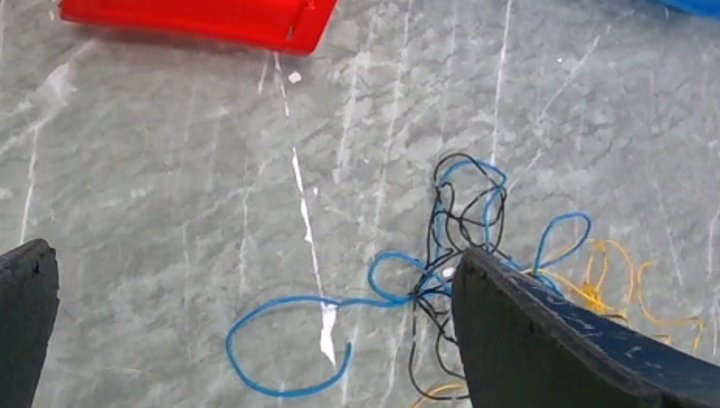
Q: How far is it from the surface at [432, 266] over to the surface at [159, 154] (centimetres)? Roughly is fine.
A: 17 centimetres
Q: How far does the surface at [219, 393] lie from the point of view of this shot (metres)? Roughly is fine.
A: 0.32 metres
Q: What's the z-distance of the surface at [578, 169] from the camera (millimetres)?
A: 462 millimetres
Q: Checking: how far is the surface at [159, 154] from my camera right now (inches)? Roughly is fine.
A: 12 inches
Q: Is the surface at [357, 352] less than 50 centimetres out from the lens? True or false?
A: true
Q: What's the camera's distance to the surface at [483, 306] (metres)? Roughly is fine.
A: 0.13 metres
